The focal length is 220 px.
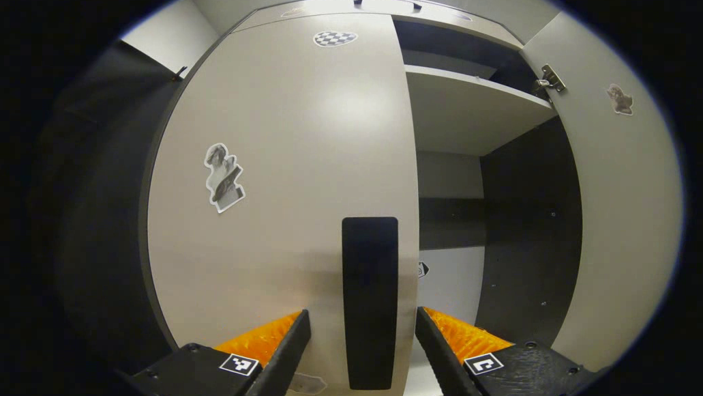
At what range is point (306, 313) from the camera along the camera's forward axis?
0.14 metres

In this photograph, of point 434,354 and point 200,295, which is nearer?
point 434,354

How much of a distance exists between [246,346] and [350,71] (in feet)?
0.80

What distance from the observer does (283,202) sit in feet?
0.50

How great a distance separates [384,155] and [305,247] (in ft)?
0.31

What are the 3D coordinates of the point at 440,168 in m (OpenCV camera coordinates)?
(0.184, -0.074, 0.427)

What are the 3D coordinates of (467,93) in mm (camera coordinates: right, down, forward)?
(137, -150, 211)

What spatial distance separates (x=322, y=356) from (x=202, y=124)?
0.865ft

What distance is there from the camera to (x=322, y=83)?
6.65 inches

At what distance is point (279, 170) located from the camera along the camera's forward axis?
0.16 meters

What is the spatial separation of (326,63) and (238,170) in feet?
0.45

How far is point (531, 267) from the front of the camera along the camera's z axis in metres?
0.25

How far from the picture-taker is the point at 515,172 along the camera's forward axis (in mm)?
306

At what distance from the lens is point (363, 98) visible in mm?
165

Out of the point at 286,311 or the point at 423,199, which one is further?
the point at 423,199

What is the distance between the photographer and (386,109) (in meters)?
0.16

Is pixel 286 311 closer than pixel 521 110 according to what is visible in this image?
Yes
